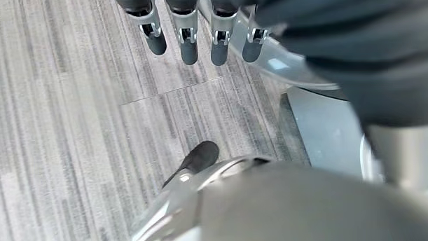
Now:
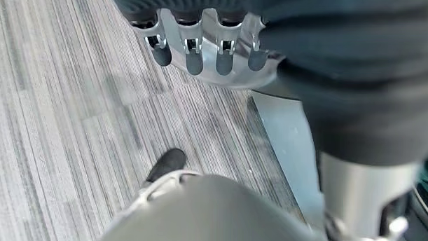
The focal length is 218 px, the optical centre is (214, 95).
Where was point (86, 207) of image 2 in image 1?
[122, 190]
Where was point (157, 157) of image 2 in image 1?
[190, 148]
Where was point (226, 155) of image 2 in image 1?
[257, 151]
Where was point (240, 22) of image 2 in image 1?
on the gripper
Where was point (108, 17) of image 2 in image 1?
hidden
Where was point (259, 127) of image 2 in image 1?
[292, 126]
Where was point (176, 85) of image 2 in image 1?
[210, 77]
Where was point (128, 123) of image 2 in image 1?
[163, 112]
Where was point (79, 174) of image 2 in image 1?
[116, 158]
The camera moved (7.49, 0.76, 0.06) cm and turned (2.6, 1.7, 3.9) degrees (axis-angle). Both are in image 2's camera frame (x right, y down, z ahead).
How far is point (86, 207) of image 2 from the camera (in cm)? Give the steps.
Match in image 1: (122, 190)
Lens distortion: small
Without the rotation = (122, 190) rotated by (-2.6, -1.7, -3.9) degrees = (119, 210)
Shift in x = 119 - 86 = 33 px
Pixels from centre = 119 - 214 = -95 px
Depth = (focal length · move right - pixels from centre · move ahead) / shift = (218 · 7.49 - (-95) · 0.06) / 33 = (1632.82 - (-5.7)) / 33 = 1638.52 / 33 = 49.7 cm
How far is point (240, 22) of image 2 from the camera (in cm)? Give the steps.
Match in image 1: it moves with the camera, so can't triangulate
Depth by eye ≈ 11.8 cm
